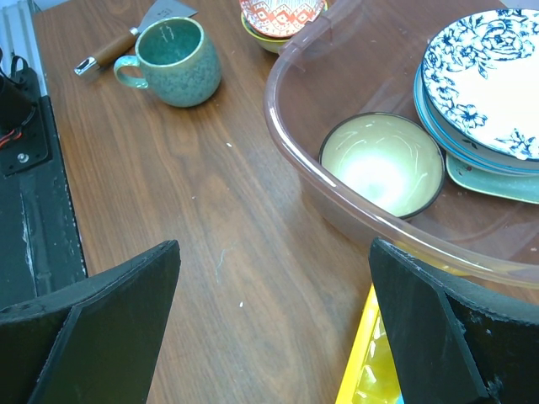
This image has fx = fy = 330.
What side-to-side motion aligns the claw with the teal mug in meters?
0.139 metres to the left
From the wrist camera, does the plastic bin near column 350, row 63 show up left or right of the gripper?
right
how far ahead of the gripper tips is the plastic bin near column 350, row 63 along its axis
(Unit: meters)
0.294 metres
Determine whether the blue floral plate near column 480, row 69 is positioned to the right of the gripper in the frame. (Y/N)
Y
